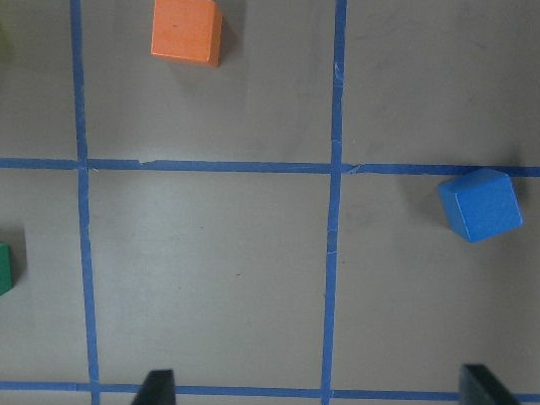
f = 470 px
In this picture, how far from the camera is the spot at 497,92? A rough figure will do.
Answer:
430 millimetres
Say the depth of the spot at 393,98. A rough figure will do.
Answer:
435 millimetres
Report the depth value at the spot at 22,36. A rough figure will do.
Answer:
439 millimetres
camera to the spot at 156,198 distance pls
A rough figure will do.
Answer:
460 millimetres
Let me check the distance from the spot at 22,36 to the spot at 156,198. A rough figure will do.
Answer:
192 millimetres
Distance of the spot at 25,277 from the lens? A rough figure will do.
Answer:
480 millimetres
